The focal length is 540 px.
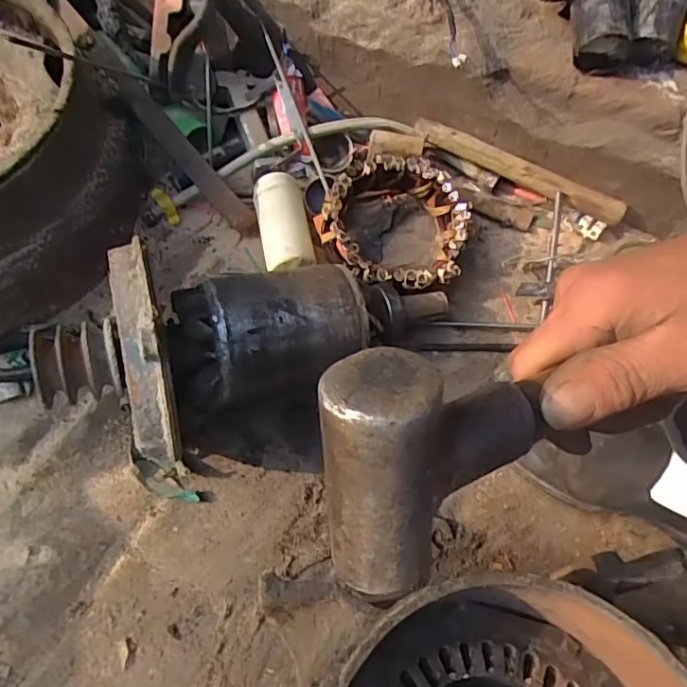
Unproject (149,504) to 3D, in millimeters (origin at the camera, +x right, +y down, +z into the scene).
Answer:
(-182, 152, 503)

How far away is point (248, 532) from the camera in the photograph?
49.1cm

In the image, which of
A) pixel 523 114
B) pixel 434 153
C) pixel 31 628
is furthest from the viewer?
pixel 434 153

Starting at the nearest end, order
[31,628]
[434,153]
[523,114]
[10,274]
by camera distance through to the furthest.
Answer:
[31,628] < [10,274] < [523,114] < [434,153]

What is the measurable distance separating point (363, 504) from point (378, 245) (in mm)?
497

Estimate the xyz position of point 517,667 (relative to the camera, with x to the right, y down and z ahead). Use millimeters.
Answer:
(96, 180, 297)

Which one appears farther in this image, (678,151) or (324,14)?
(324,14)

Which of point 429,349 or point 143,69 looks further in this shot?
point 143,69

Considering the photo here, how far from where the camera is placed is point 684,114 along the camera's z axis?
555 mm

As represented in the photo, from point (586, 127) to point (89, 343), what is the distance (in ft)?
1.799

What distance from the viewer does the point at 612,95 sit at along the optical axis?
0.566 metres

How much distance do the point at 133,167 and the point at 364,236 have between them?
0.290 m

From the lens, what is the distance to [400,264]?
63.3cm

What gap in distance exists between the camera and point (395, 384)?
167 millimetres

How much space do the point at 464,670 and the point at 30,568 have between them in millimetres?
390

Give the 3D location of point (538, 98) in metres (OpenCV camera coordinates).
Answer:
(0.216, -0.271, 0.592)

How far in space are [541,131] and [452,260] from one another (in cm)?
18.8

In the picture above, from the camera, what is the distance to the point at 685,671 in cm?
25.0

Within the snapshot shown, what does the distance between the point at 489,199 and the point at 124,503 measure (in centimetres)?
53.8

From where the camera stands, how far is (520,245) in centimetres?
64.8

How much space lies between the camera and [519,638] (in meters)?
0.305

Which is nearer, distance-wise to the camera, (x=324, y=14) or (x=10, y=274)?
(x=10, y=274)

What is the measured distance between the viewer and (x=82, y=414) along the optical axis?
21.30 inches
